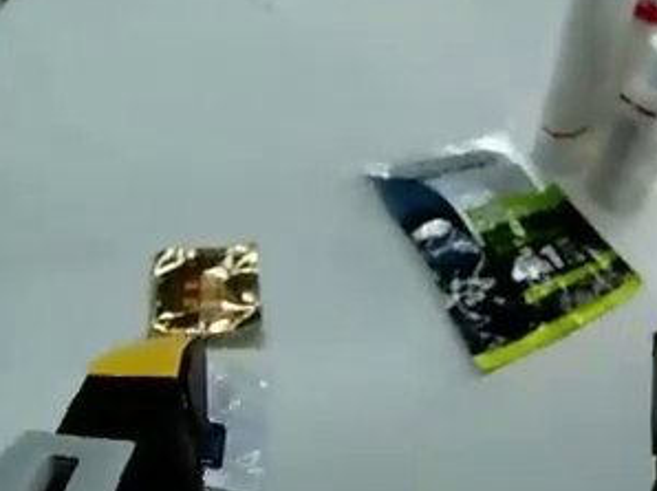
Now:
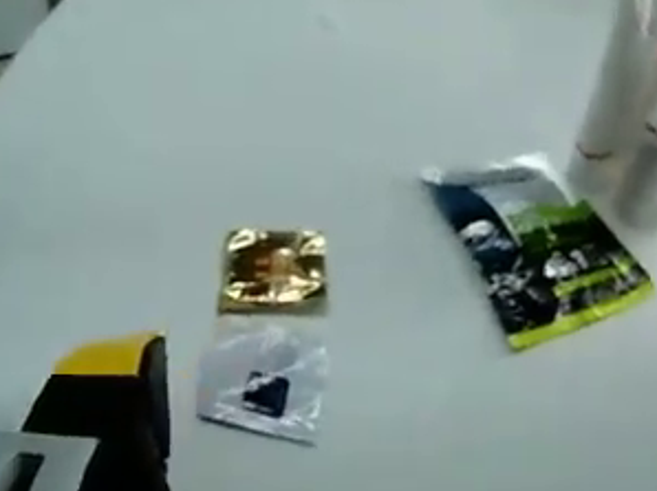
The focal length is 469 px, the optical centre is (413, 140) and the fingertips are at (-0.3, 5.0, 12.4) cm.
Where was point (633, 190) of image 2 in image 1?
[610, 170]
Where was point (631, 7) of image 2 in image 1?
out of view
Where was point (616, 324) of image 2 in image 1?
[598, 330]
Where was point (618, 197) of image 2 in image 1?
[593, 178]
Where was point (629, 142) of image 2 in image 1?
[602, 115]
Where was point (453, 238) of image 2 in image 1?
[404, 242]
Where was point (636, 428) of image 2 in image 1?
[622, 449]
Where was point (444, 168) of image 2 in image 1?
[392, 160]
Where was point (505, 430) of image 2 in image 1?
[477, 468]
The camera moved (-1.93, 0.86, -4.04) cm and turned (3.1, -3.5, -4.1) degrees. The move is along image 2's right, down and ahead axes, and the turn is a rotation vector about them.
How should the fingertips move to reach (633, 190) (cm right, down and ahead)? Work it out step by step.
Match in image 1: (610, 170)
Lens distortion: large, but it has little effect on this depth
Corrected for the turn = (610, 170) rotated by (-3.1, 3.5, 4.1) degrees = (642, 212)
Shift in y = 212 - 190 = 22 px
Pixels from centre = 212 - 140 = 72 px
Depth = (focal length × move down - pixels from centre × move ahead) / shift = (469 × 0.86 - 72 × (-4.04)) / 22 = (403.34 - (-290.88)) / 22 = 694.22 / 22 = 31.6 cm
Right of the camera ≈ 16.2 cm
Down from the camera ≈ 3.6 cm
Offset = (right, down, depth) - fingertips = (16.2, 3.6, 31.6) - (-0.3, 5.0, 12.4) = (16.5, -1.4, 19.2) cm
Is that point where the fingertips would close? no
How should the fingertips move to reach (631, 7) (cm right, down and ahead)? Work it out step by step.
Match in image 1: out of view, so can't triangulate
Depth by eye ≈ 27.8 cm
Right of the camera ≈ 14.5 cm
Down from the camera ≈ -8.8 cm
Offset = (right, down, depth) - fingertips = (14.5, -8.8, 27.8) - (-0.3, 5.0, 12.4) = (14.8, -13.8, 15.4) cm
Is that point where the fingertips would close? no
